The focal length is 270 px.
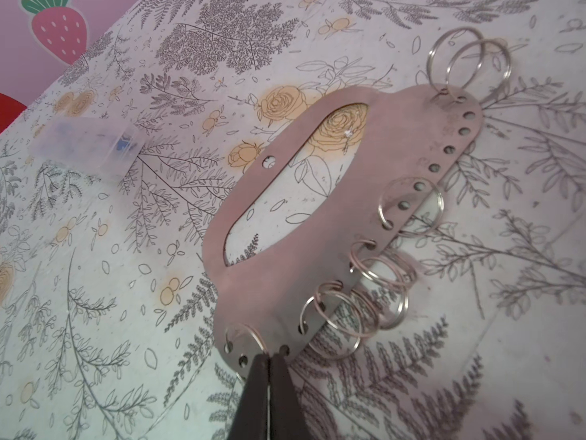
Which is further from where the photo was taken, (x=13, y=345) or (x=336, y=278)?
(x=13, y=345)

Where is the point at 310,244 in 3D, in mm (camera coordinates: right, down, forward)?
(7, 10, 119)

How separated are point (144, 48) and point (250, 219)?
0.836 ft

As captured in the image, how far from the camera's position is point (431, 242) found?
0.108m

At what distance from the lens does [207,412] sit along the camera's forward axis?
4.11 inches

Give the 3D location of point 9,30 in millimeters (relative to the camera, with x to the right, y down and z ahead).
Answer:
(-368, -230, 312)

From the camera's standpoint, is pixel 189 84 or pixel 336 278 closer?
pixel 336 278

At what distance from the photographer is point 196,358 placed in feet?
0.376

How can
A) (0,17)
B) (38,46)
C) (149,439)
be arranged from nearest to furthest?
(149,439)
(0,17)
(38,46)

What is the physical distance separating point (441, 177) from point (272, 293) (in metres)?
0.083

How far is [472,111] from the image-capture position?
4.86 inches

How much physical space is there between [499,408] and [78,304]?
0.197 metres

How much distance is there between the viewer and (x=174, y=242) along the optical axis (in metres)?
0.146

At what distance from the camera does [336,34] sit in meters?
0.178

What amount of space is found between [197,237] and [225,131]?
0.230ft

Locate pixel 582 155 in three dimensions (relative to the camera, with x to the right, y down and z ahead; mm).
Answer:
(103, -22, 106)

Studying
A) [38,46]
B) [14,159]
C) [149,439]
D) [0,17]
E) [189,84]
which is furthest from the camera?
[38,46]

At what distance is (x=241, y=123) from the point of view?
0.559 ft

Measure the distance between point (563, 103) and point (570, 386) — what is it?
3.82 inches

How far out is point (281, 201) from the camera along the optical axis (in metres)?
0.136

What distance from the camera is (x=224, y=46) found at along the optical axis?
8.54 inches

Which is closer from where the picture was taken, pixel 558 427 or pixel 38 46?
pixel 558 427

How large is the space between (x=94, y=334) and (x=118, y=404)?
0.131 ft
